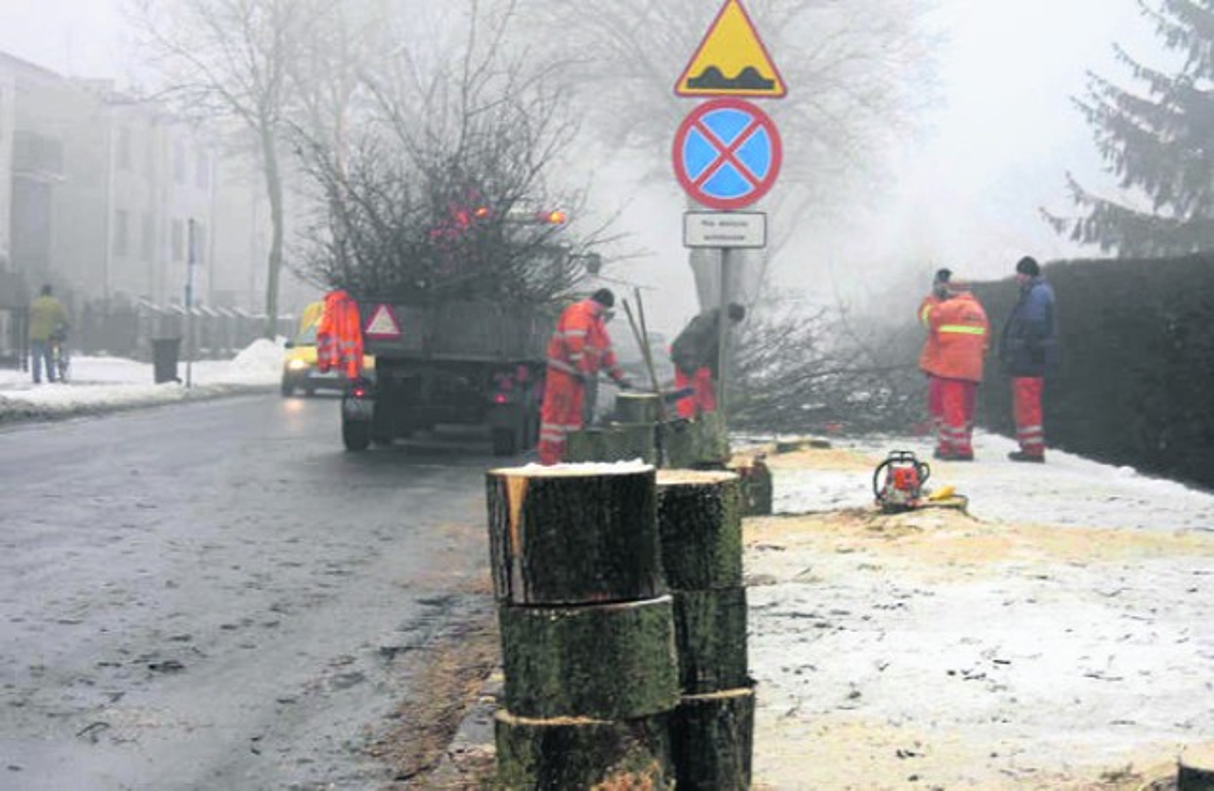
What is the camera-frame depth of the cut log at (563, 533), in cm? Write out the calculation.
Opposite edges: (488, 533), (658, 533)
Actual size parallel to the image plane ≈ 33.9 cm
Size in the image = 658 - 488 = 170 px
Focal length ≈ 1880 px
Depth = focal length × actual size / size in the image = 1880 × 33.9 / 170 = 374.9 cm
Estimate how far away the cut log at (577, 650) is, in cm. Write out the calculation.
Opposite edges: (500, 654), (677, 654)
Actual size parallel to the image plane ≈ 35.0 cm
Size in the image = 677 - 500 = 177 px
Depth = focal length × actual size / size in the image = 1880 × 35.0 / 177 = 371.8 cm
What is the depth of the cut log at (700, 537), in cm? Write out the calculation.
Opposite edges: (699, 470), (699, 590)
Actual size parallel to the image plane ≈ 26.6 cm
Size in the image = 590 - 470 = 120 px
Depth = focal length × actual size / size in the image = 1880 × 26.6 / 120 = 416.7 cm
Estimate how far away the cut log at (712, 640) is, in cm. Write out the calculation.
Opposite edges: (712, 589), (712, 692)
Actual size parallel to the image plane ≈ 22.8 cm
Size in the image = 692 - 589 = 103 px
Depth = focal length × actual size / size in the image = 1880 × 22.8 / 103 = 416.2 cm
